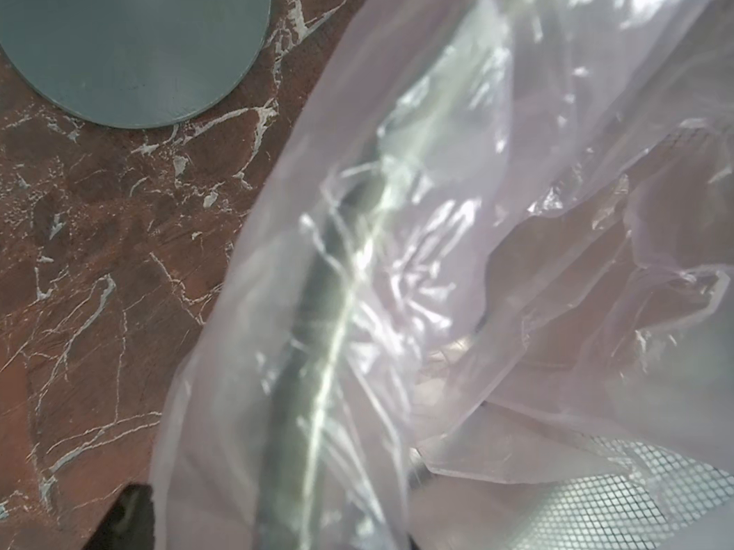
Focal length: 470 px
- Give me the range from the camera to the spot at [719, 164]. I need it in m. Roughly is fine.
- Approximately 0.17 m.
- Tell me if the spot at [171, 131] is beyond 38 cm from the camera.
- no
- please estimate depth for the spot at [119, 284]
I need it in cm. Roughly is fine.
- About 29 cm from the camera.
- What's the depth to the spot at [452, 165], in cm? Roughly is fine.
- Roughly 7 cm.
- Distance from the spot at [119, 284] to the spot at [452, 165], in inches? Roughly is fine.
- Straight line: 11 in.
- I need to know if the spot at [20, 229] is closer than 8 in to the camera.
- no
